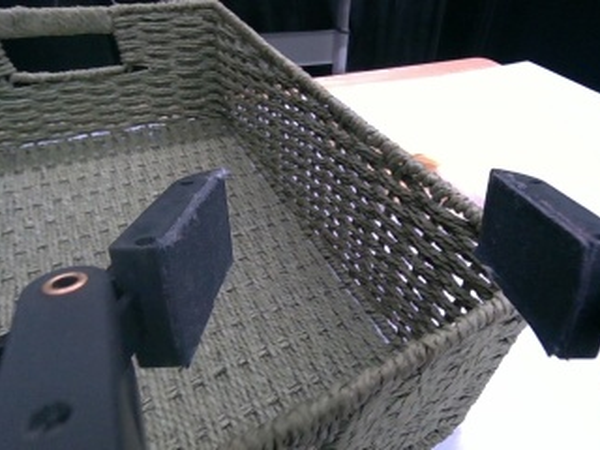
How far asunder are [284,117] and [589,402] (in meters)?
0.26

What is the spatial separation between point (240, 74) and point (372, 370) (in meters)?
0.30

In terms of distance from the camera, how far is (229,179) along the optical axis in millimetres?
359

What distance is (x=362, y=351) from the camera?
23.2 centimetres

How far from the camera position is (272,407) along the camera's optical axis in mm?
208

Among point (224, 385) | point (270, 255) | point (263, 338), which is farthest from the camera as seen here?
point (270, 255)

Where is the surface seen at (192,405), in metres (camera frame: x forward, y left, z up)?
(0.209, 0.054, -0.091)

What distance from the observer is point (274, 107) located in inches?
11.94

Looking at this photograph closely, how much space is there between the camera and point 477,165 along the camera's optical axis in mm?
399

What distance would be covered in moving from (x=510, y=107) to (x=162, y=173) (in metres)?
0.44

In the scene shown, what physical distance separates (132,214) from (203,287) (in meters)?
0.25

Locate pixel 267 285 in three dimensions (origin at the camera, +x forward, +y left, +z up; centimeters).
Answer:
(26.9, 2.1, -4.0)

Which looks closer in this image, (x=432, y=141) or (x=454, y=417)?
(x=454, y=417)

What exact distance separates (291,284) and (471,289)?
12.9cm

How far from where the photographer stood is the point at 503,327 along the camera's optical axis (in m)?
0.14

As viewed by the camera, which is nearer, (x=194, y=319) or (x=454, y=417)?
(x=194, y=319)

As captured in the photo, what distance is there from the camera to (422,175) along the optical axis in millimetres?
174

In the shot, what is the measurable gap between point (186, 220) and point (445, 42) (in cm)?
169.4

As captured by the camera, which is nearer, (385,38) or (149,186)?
(149,186)

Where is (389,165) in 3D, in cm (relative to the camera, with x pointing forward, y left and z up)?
(19.4, -4.3, 2.9)

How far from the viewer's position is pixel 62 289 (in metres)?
0.07

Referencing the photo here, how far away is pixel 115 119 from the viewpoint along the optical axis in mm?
398

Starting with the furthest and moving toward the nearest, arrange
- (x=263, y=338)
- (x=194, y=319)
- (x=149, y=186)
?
(x=149, y=186) → (x=263, y=338) → (x=194, y=319)
